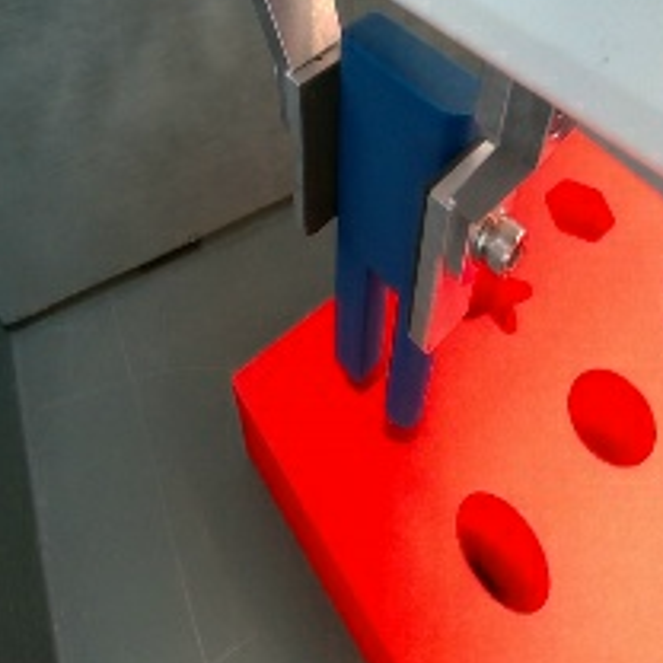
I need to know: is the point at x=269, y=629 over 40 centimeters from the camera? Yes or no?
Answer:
no
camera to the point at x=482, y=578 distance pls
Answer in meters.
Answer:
Looks like 0.212 meters.
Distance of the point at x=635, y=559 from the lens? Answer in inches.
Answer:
6.8 inches.
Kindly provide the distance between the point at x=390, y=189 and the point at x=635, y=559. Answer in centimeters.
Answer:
About 13.6 centimeters apart.
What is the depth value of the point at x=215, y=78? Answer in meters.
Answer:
The depth is 0.306 meters.
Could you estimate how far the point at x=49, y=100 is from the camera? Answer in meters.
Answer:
Estimated at 0.276 meters.
